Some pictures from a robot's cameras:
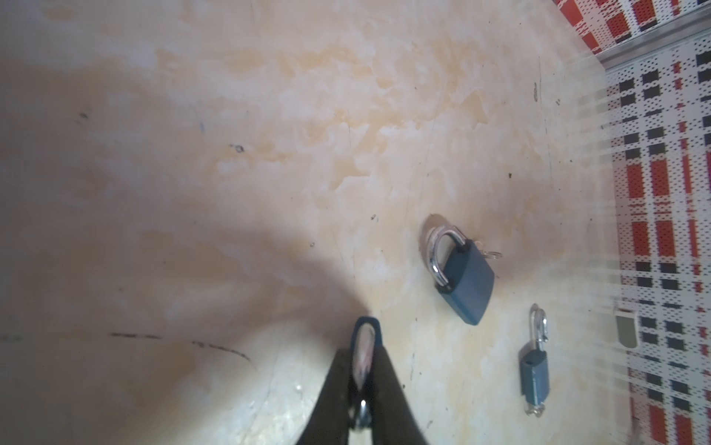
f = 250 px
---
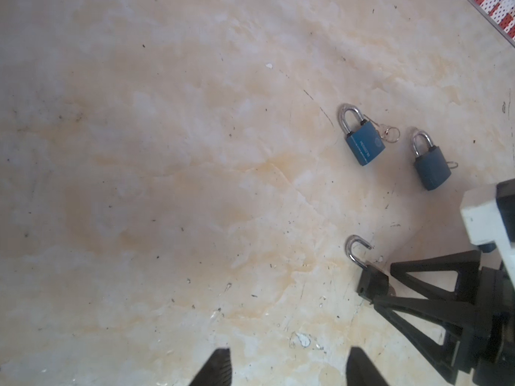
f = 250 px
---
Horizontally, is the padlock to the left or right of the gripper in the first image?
Right
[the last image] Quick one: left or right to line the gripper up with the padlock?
Right
